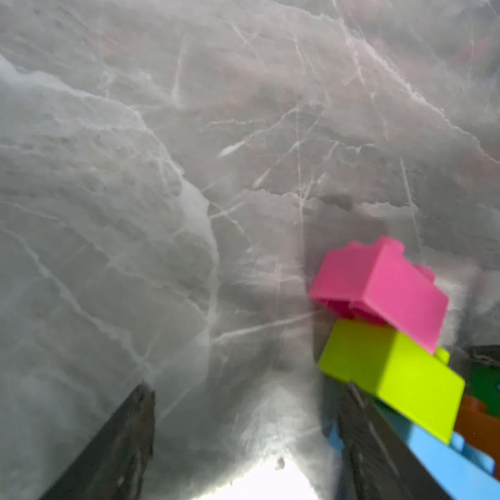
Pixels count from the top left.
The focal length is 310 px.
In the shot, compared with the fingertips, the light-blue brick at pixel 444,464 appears lower.
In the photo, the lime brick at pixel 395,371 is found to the right of the gripper.
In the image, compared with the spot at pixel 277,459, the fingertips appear higher.
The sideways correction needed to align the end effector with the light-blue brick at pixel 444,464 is 3.9 cm right.
